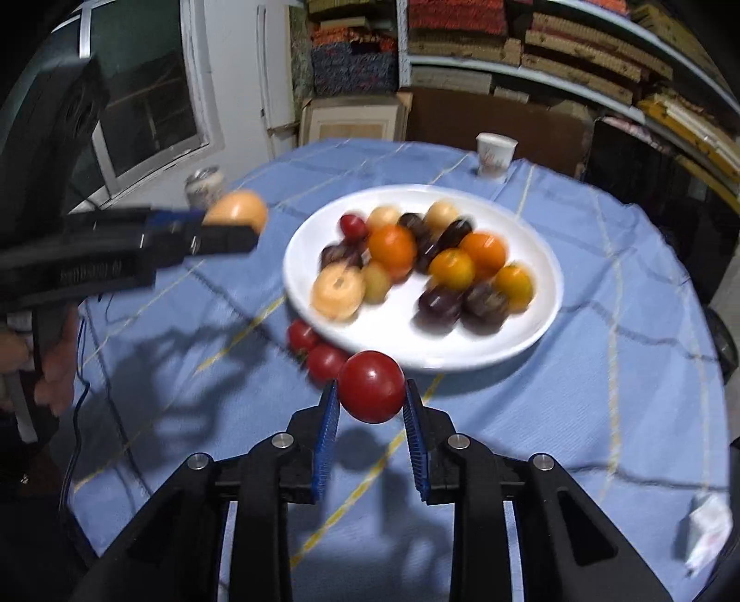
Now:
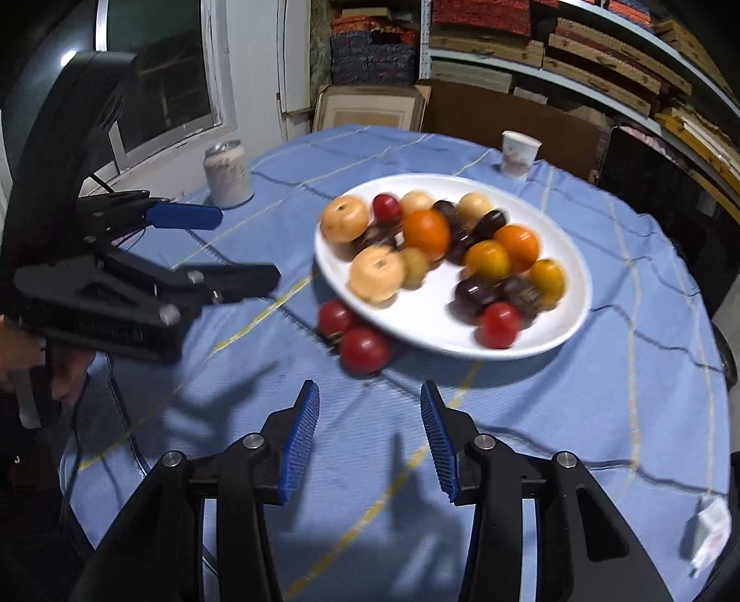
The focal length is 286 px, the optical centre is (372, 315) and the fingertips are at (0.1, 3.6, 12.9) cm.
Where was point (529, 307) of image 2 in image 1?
[495, 314]
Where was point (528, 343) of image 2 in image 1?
[493, 350]
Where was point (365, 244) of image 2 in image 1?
[331, 263]
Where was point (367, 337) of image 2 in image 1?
[330, 354]
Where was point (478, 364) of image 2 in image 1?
[440, 376]
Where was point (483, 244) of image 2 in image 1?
[446, 254]
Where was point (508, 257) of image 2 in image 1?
[473, 265]
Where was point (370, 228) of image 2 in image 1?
[337, 247]
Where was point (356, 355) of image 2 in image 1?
[320, 371]
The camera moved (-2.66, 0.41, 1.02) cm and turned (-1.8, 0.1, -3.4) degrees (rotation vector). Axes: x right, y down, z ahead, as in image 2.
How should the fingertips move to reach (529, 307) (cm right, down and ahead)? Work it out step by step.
In image 1: (495, 314)
Lens distortion: too large to triangulate
Depth: about 19.2 cm
Right of the camera: about 11.9 cm
Down from the camera: about -0.6 cm
From the fingertips = (right, down, depth) - fingertips = (11.9, -0.6, 19.2) - (0.1, 3.6, 12.9) = (11.8, -4.2, 6.3) cm
Between the fingers? no
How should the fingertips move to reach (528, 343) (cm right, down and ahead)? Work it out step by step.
In image 1: (493, 350)
Lens distortion: too large to triangulate
Depth: about 17.8 cm
Right of the camera: about 10.9 cm
Down from the camera: about 1.9 cm
From the fingertips = (right, down, depth) - fingertips = (10.9, 1.9, 17.8) - (0.1, 3.6, 12.9) = (10.8, -1.7, 4.9) cm
Between the fingers? no
